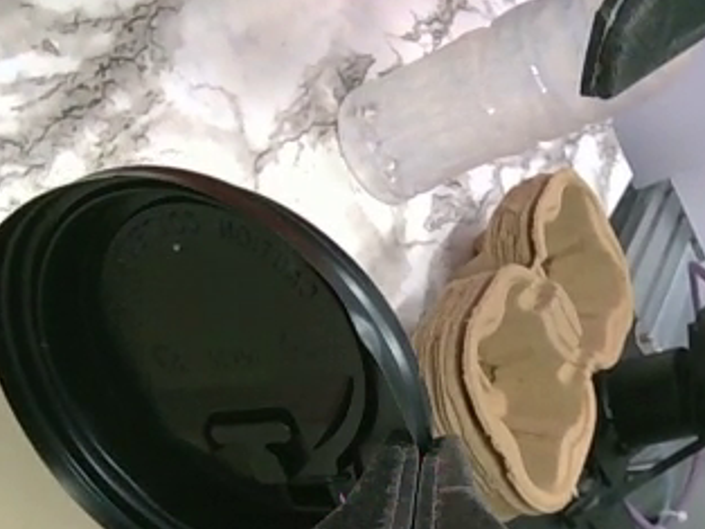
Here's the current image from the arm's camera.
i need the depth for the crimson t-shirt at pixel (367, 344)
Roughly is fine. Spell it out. no crimson t-shirt visible
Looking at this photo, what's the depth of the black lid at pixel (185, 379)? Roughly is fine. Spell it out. eighteen centimetres
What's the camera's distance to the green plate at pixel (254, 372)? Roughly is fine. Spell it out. no green plate visible
